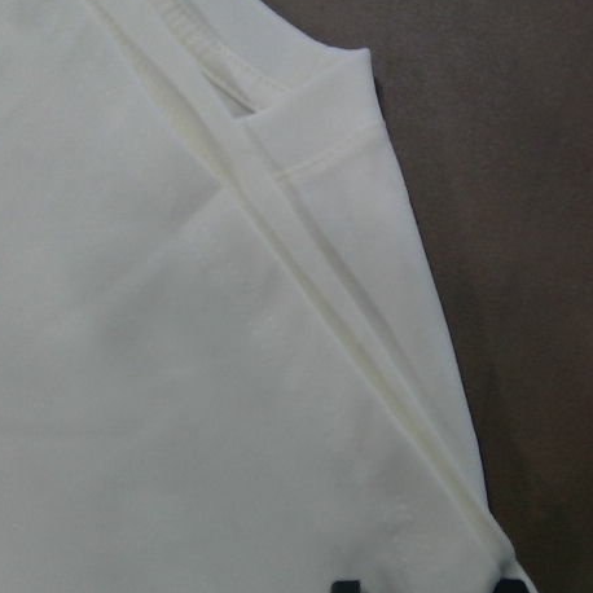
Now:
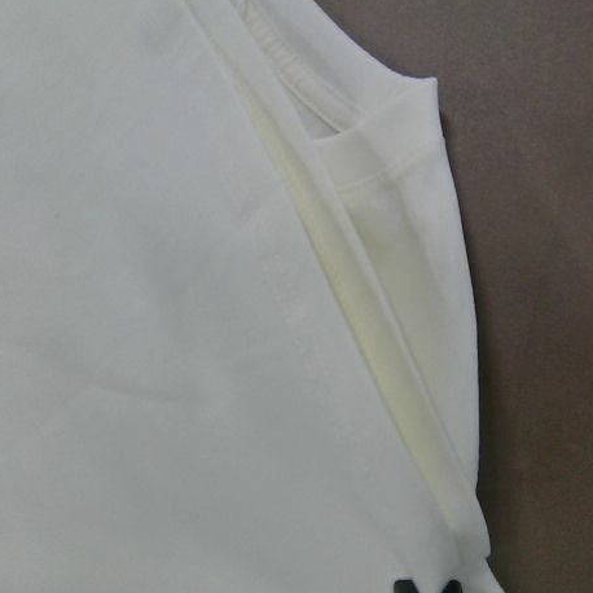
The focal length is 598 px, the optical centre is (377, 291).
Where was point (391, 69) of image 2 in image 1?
[313, 38]
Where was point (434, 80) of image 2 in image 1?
[366, 52]
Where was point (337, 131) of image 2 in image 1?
[252, 111]
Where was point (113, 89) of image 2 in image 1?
out of view
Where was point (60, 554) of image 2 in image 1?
out of view
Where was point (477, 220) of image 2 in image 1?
[426, 219]
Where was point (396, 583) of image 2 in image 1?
out of view
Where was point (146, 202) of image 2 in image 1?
[17, 207]
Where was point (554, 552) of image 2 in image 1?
out of view
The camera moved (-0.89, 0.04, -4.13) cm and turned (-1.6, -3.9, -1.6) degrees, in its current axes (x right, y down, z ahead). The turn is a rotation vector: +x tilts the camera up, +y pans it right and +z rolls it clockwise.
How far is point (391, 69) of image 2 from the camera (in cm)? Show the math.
In image 1: (313, 38)
Lens distortion: small
Without the rotation = (313, 38) rotated by (1.6, 3.9, 1.6) degrees = (361, 18)
Shift in y = 18 - 69 = -51 px
Pixels from centre = 18 - 291 = -273 px
Depth = (focal length · move down - pixels from centre · move ahead) / shift = (598 · 0.04 - (-273) · (-4.13)) / (-51) = (23.92 - 1127.49) / (-51) = -1103.57 / (-51) = 21.6 cm
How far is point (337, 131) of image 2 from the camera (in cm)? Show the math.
In image 1: (252, 111)
Lens distortion: small
Without the rotation = (252, 111) rotated by (1.6, 3.9, 1.6) degrees = (298, 92)
Shift in x = 298 - 337 = -39 px
Pixels from centre = 298 - 377 = -79 px
Depth = (focal length · move right - pixels from centre · move ahead) / shift = (598 · (-0.89) - (-79) · (-4.13)) / (-39) = (-532.22 - 326.27) / (-39) = -858.49 / (-39) = 22.0 cm
